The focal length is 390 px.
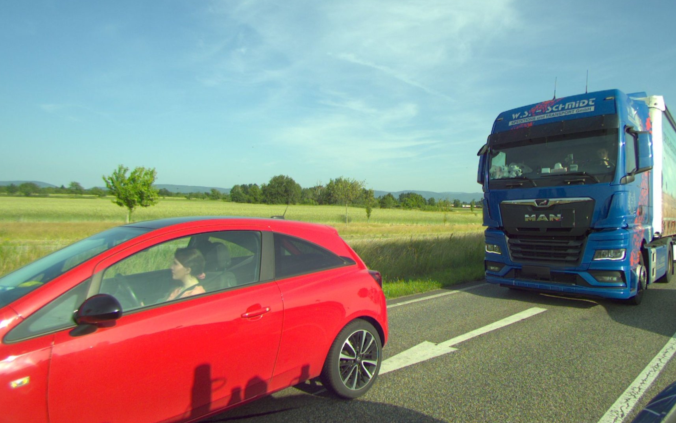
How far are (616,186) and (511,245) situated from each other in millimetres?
1929

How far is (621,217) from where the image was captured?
20.1 ft

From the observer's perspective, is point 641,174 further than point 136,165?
No

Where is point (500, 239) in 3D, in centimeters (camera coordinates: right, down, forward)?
(314, 51, 749)

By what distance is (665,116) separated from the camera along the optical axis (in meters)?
8.20

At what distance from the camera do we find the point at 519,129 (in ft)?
24.5

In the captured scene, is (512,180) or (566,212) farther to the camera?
(512,180)

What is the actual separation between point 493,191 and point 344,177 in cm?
2463

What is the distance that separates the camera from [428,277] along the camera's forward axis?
9.51m

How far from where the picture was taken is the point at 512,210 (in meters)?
7.35

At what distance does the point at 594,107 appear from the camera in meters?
6.64

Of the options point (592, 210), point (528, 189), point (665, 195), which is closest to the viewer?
point (592, 210)

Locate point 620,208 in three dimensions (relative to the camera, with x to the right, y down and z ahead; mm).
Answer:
(4446, -51, 6102)

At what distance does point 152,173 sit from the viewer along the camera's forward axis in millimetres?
25397

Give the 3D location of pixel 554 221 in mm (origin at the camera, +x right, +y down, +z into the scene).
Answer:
(3771, 167, 6770)

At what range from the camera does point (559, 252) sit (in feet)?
22.2

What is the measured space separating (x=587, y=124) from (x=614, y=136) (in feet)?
1.43

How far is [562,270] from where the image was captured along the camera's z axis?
6.80 meters

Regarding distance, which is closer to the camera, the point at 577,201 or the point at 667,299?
the point at 577,201

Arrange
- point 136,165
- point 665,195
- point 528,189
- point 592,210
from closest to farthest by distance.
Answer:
point 592,210 → point 528,189 → point 665,195 → point 136,165

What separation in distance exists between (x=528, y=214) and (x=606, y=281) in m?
1.59

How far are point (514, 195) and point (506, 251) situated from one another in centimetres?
103

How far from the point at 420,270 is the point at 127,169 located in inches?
864
